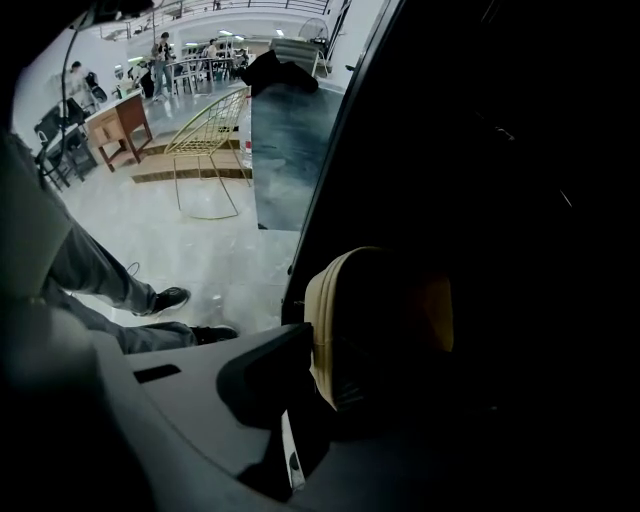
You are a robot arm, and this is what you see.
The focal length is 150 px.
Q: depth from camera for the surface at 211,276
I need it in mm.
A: roughly 732 mm
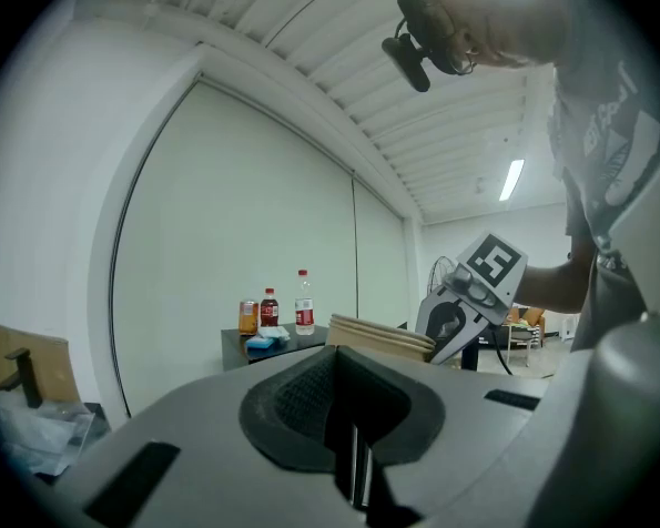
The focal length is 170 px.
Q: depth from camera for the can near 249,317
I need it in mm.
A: roughly 514 mm
